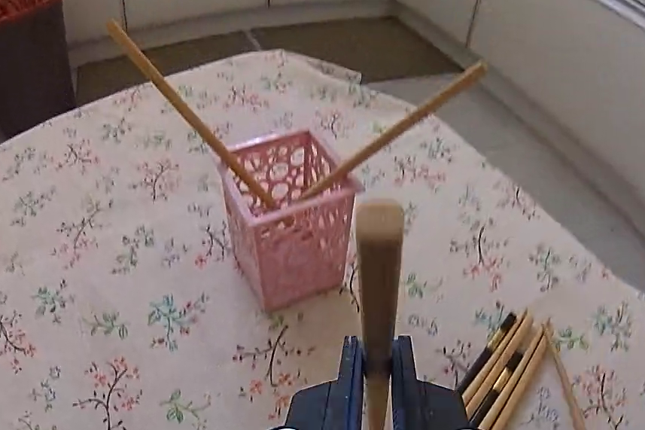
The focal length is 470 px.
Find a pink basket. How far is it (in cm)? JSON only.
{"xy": [290, 253], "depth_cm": 29.3}
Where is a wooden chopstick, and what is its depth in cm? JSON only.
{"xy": [566, 382], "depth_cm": 32.2}
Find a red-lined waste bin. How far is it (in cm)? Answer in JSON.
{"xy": [13, 39], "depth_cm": 62.6}
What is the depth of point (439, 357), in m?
0.327
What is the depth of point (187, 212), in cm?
38.5
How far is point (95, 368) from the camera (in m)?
0.274
